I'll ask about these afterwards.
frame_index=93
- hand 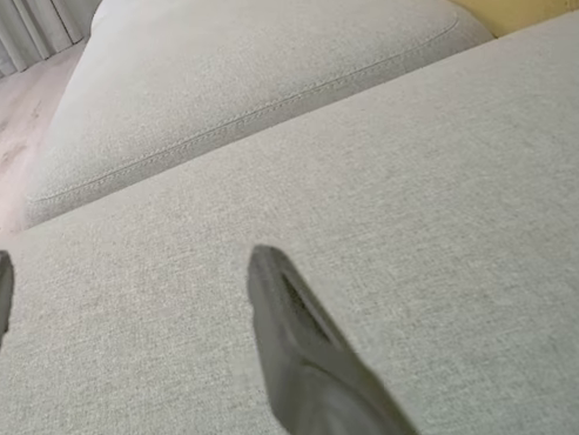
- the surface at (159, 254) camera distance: 334 millimeters
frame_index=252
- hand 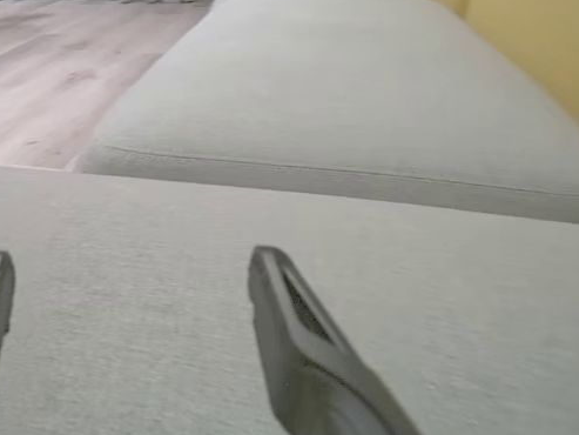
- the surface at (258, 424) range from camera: 224 millimeters
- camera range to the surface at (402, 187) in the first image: 325 millimeters
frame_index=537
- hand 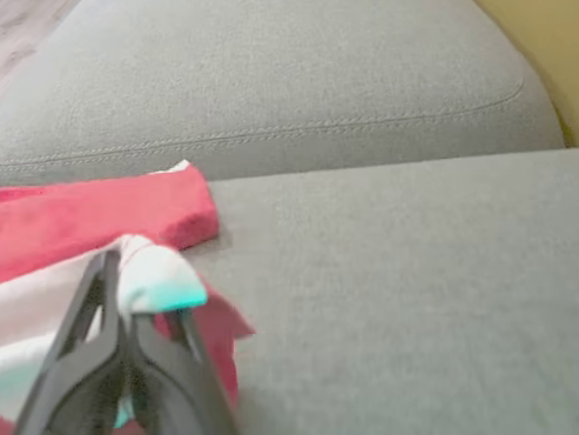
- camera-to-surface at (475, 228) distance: 308 millimeters
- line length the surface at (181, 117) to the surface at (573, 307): 343 millimeters
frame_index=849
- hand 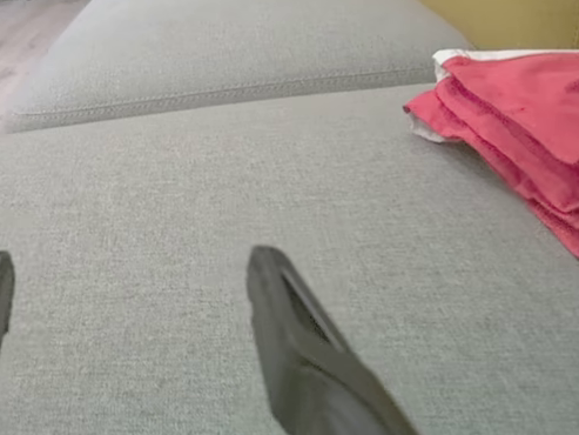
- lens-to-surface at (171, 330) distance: 230 millimeters
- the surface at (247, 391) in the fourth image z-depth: 209 millimeters
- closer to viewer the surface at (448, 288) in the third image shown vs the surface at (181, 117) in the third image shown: The surface at (448, 288) in the third image shown
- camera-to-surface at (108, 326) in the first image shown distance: 290 millimeters
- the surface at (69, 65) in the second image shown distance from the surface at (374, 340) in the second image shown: 2149 millimeters
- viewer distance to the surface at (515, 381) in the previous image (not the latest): 229 millimeters
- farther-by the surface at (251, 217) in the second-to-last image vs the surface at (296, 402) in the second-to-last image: 107 millimeters
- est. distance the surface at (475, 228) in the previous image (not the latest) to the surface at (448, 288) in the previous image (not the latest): 49 millimeters
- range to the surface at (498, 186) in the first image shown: 306 millimeters
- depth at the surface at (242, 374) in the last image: 215 millimeters
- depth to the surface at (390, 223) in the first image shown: 303 millimeters
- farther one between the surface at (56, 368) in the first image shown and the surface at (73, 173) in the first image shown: The surface at (73, 173) in the first image shown
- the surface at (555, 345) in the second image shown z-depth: 300 millimeters
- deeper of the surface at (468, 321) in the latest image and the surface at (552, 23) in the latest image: The surface at (552, 23) in the latest image
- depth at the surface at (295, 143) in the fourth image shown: 377 millimeters
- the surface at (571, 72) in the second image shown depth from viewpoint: 881 millimeters
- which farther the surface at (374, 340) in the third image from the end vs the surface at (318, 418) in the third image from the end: The surface at (374, 340) in the third image from the end
